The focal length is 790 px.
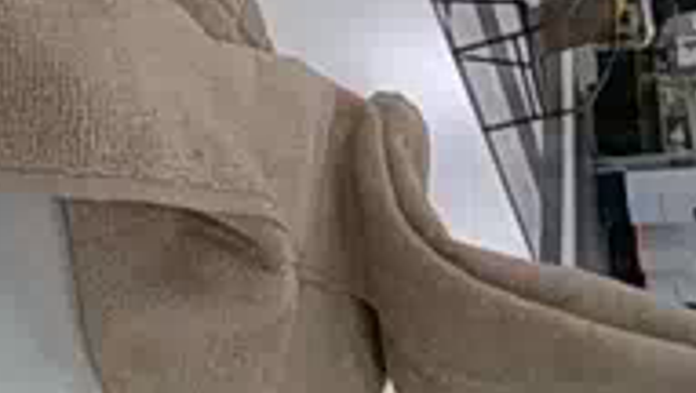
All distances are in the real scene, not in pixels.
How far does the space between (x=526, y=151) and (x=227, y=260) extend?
18.469ft

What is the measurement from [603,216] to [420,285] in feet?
29.217

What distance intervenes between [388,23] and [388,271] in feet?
0.730

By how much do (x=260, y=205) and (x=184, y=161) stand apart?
0.031m

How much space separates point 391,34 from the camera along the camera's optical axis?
56.8cm

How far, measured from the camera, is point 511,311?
412 millimetres

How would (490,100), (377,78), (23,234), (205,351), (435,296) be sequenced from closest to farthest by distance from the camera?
(23,234) → (205,351) → (435,296) → (377,78) → (490,100)

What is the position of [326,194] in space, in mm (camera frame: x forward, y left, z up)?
(386, 12, 1)

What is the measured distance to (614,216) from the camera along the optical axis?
8.909m

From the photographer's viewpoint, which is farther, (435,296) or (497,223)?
(497,223)

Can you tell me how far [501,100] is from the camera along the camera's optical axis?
484.2 cm

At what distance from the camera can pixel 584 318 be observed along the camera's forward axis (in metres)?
0.432

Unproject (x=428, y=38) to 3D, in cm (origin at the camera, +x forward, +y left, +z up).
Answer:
(64.6, -6.3, 12.8)

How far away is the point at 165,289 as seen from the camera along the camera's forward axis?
26.4 centimetres

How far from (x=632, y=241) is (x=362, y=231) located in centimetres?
898.8

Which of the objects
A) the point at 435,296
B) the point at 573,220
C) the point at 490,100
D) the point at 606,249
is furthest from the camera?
the point at 606,249

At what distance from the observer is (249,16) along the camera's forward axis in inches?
13.07

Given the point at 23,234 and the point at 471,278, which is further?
the point at 471,278

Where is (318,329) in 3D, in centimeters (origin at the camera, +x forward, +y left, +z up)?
(38.1, 1.5, -6.1)

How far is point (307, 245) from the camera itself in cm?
37.3

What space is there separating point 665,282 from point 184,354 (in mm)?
9242

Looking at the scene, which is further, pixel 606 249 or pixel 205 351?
pixel 606 249

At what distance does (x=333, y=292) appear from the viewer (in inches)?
15.61
